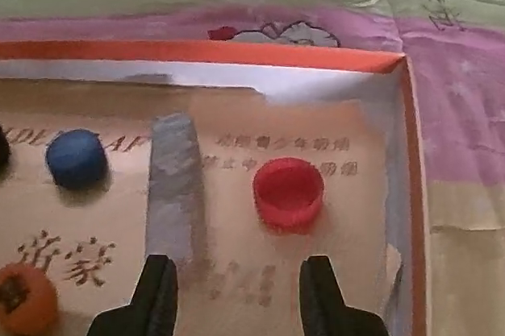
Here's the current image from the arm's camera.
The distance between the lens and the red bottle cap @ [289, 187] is 21.3 cm.
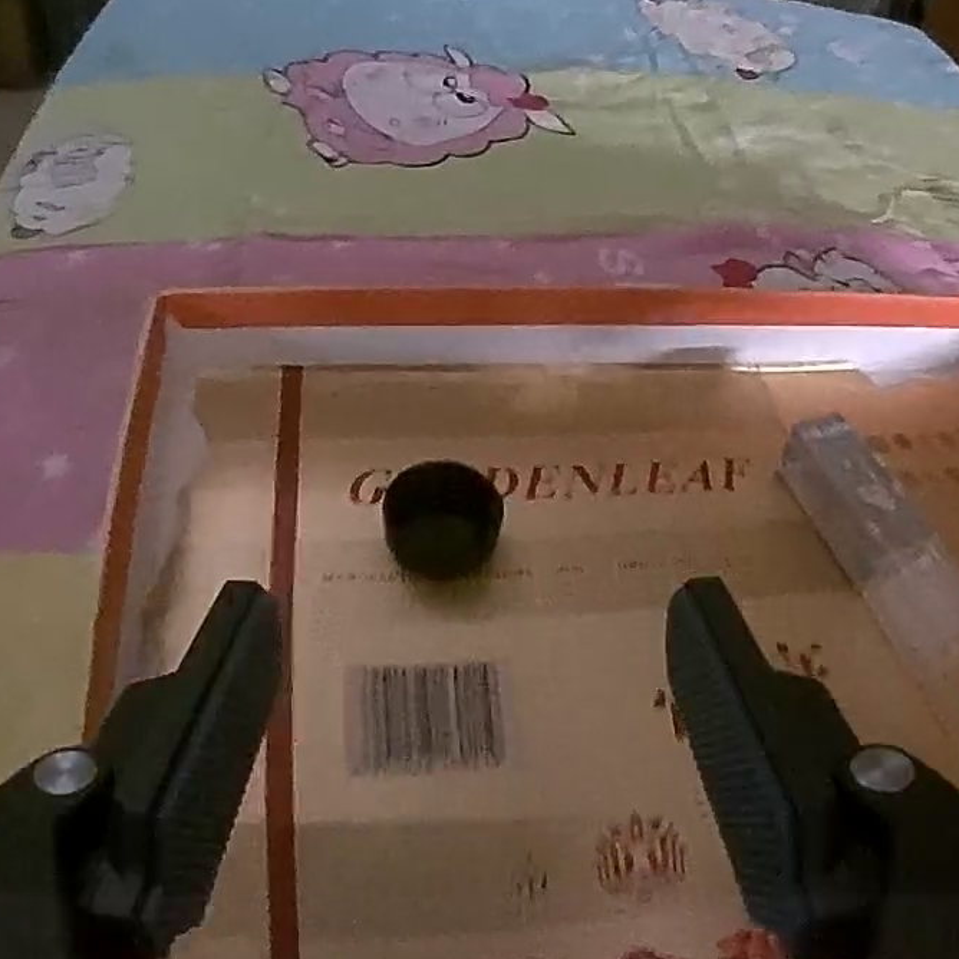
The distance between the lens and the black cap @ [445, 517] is 22.0 cm.
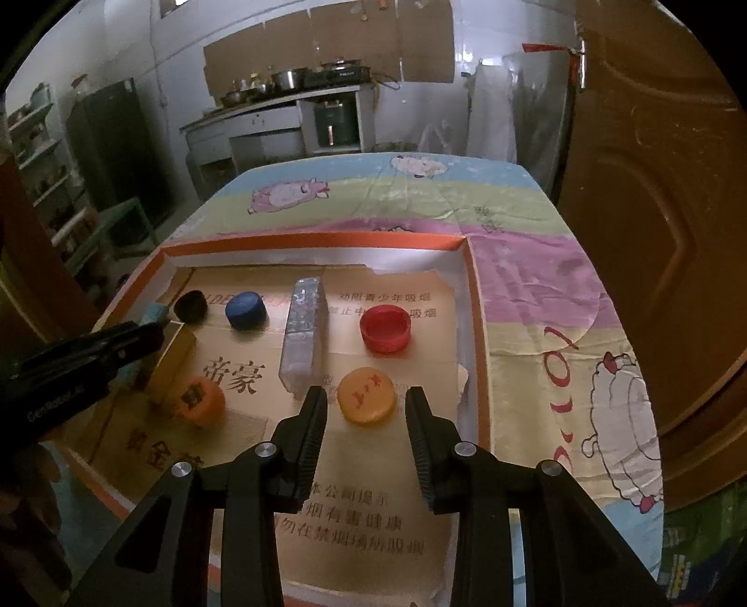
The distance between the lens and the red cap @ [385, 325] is 17.2 cm.
